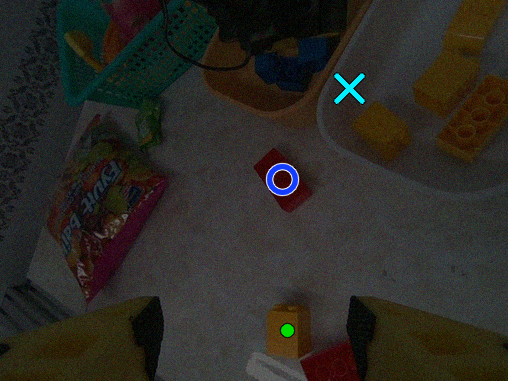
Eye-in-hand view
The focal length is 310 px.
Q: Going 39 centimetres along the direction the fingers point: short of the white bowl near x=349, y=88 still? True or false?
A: false
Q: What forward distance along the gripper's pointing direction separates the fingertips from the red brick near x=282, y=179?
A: 23.5 centimetres
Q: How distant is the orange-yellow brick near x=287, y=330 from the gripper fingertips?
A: 20.6 centimetres
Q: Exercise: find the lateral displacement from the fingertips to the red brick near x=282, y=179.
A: 3.0 centimetres to the right
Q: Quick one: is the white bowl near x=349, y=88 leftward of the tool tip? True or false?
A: false
